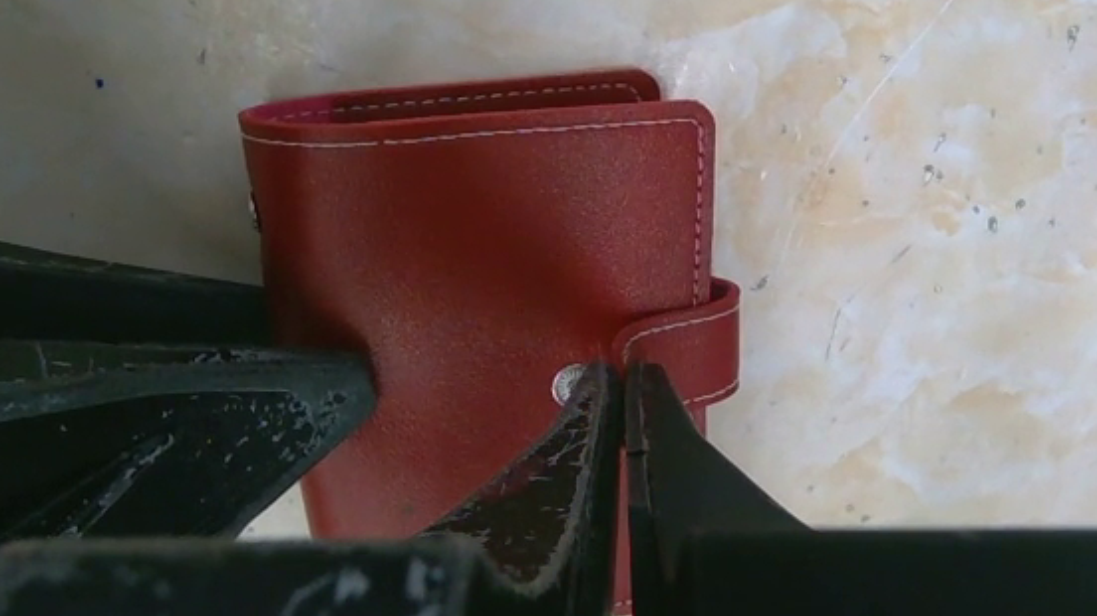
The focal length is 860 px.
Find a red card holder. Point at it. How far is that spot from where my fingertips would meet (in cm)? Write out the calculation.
Where the fingertips would meet: at (629, 376), depth ≈ 14.9 cm
Red card holder: at (485, 213), depth ≈ 14.1 cm
Ahead = object depth − fingertip depth = 14.1 − 14.9 = -0.8 cm
Right of the fingertips ≈ -2.3 cm
Down from the fingertips ≈ -2.8 cm
Total distance = √(ahead² + right² + down²) = √((-0.8)² + (-2.3)² + (-2.8)²) = 3.7 cm
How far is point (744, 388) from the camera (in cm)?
18.8
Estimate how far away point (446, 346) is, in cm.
14.7
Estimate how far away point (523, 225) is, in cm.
14.3
